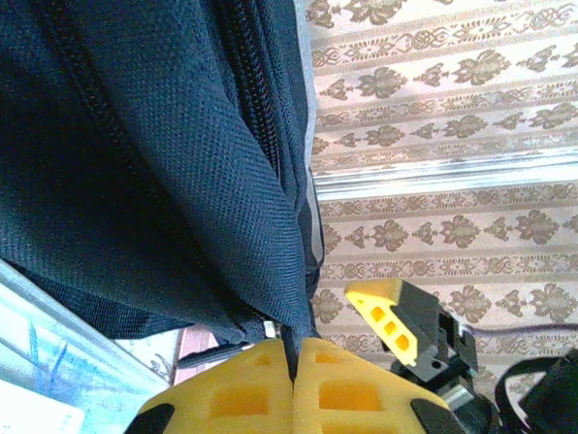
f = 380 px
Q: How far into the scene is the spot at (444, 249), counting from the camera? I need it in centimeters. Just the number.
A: 74.3
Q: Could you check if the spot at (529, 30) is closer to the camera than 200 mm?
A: no
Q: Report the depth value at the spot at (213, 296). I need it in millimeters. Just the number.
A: 123
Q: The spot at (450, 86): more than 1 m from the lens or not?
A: no
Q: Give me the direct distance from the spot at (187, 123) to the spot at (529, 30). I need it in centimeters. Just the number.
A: 53.4
